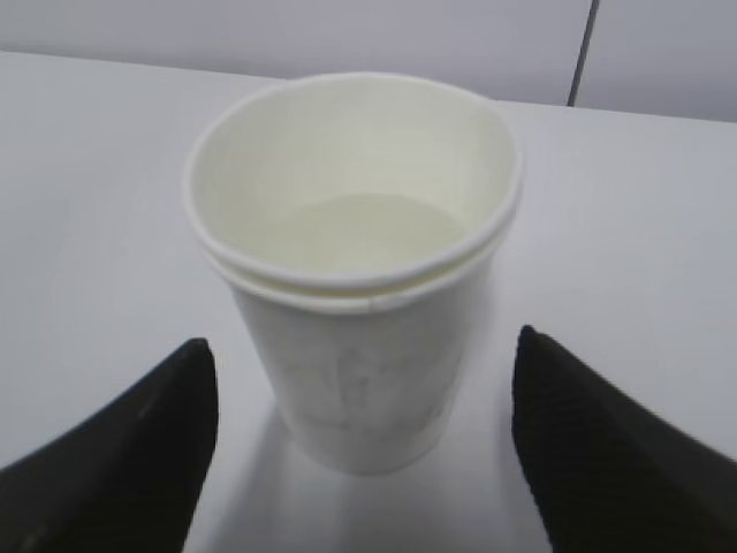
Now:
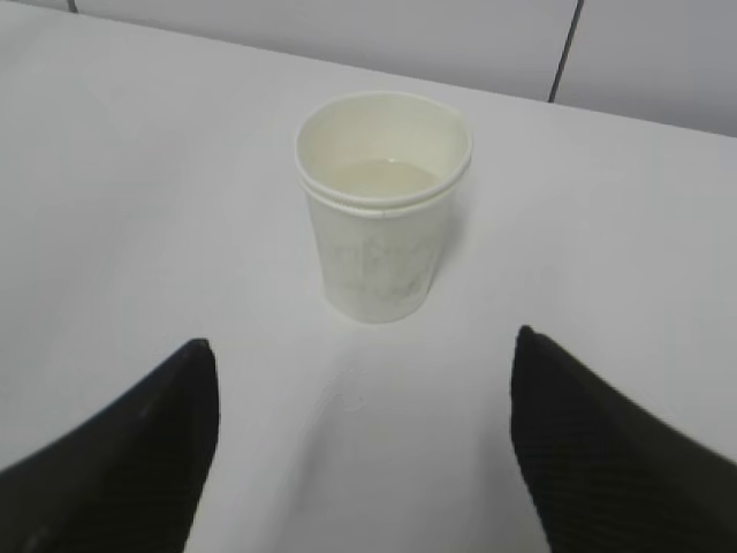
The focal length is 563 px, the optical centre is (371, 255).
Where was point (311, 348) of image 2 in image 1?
[264, 536]
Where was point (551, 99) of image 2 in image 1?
[570, 104]
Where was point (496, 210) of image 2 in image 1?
[533, 258]
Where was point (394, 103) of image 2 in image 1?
[370, 99]
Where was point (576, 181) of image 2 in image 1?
[635, 207]
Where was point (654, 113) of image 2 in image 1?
[706, 112]
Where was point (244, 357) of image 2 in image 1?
out of view
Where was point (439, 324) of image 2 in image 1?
[479, 463]
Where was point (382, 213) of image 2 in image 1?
[370, 304]
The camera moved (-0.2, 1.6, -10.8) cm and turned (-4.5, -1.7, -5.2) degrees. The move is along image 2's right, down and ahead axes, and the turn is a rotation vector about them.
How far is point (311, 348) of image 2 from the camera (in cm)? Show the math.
Same point in image 1: (264, 536)
Lens distortion: small
Corrected for the turn = (264, 536) rotated by (4.5, 1.7, 5.2) degrees = (263, 472)
Disparity in y = 472 - 348 = 124 px
Pixels from centre = 472 - 255 = 217 px
Depth = (focal length × move down - pixels from centre × move ahead) / disparity = (563 × 1.6 - 217 × (-10.8)) / 124 = (900.8 - (-2343.6)) / 124 = 3244.4 / 124 = 26.2 cm
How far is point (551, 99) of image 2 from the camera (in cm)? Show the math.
Same point in image 1: (570, 104)
Lens distortion: small
Corrected for the turn = (570, 104) rotated by (4.5, 1.7, 5.2) degrees = (609, 74)
Disparity in x = 609 - 551 = 58 px
Pixels from centre = 609 - 371 = 238 px
Depth = (focal length × move right - pixels from centre × move ahead) / disparity = (563 × (-0.2) - 238 × (-10.8)) / 58 = (-112.6 - (-2570.4)) / 58 = 2457.8 / 58 = 42.4 cm
